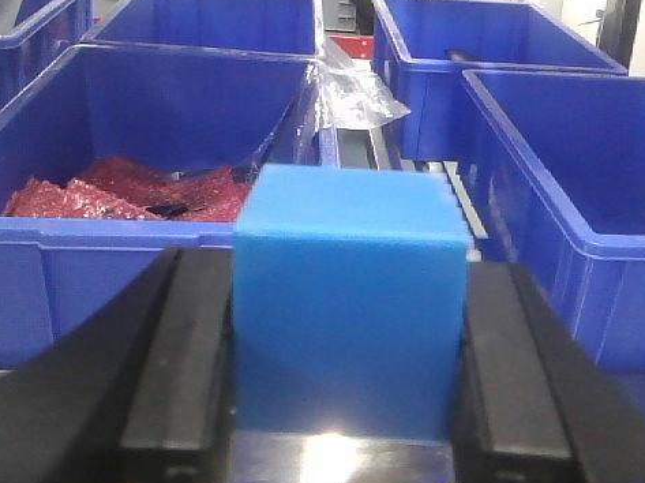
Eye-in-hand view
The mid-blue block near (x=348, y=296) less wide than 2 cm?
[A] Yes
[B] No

[B] No

